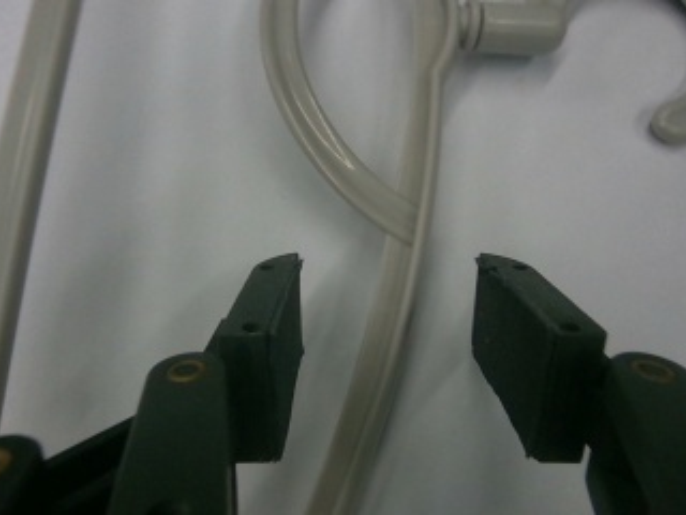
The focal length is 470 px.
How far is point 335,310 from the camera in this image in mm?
123

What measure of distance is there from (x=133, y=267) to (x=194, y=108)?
0.165ft

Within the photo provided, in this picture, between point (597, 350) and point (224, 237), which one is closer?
point (597, 350)

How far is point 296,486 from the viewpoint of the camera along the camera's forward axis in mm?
113

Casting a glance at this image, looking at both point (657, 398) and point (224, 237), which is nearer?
point (657, 398)

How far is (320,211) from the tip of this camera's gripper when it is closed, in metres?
0.032

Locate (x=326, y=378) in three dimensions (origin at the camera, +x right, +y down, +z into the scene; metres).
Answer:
(-0.004, 0.031, 0.119)

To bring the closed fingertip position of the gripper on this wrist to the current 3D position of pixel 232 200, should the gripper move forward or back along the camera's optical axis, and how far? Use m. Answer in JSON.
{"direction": "forward", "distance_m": 0.019}

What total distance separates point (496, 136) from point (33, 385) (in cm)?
14.3

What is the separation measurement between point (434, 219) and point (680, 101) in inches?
3.07

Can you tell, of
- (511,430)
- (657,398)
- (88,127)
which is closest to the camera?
(657,398)

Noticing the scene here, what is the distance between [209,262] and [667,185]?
12.9 centimetres

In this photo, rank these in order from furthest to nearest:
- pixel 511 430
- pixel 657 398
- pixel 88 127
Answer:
pixel 88 127, pixel 511 430, pixel 657 398

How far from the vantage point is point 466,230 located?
0.126 meters

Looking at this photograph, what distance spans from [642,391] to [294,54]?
113 millimetres

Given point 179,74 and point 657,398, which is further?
point 179,74

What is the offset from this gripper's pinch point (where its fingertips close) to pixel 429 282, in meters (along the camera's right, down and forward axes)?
(0.011, -0.001, 0.010)

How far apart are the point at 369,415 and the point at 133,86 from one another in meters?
0.119

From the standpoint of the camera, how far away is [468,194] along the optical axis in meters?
0.129

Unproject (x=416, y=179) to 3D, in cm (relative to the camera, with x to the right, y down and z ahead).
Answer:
(2.0, -2.1, 12.3)

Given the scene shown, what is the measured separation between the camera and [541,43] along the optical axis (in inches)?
5.06

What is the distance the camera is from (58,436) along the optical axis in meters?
0.118

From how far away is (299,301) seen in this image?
96 mm

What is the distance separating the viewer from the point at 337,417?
116 mm

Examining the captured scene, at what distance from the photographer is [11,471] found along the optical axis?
5.3 cm

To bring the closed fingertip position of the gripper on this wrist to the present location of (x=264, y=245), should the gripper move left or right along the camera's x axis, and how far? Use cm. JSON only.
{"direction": "left", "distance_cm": 3.3}

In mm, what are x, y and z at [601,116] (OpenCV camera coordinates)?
(75, -41, 133)
